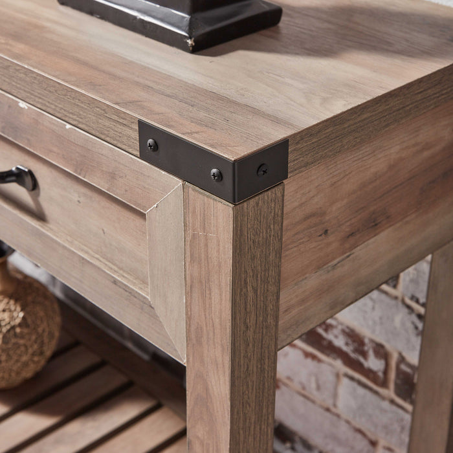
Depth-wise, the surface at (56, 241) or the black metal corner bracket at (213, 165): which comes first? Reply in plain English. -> Of the surface at (56, 241) and the black metal corner bracket at (213, 165), the lower depth value goes to the black metal corner bracket at (213, 165).
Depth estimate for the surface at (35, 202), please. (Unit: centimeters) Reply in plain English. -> The surface at (35, 202) appears at a camera distance of 114.0 cm.
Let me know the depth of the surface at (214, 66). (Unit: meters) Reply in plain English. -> The camera sees the surface at (214, 66) at a depth of 1.033 m.
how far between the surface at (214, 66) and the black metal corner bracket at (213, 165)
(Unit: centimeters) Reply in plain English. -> The distance of the surface at (214, 66) from the black metal corner bracket at (213, 165) is about 18.9 cm.
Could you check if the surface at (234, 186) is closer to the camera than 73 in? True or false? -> true
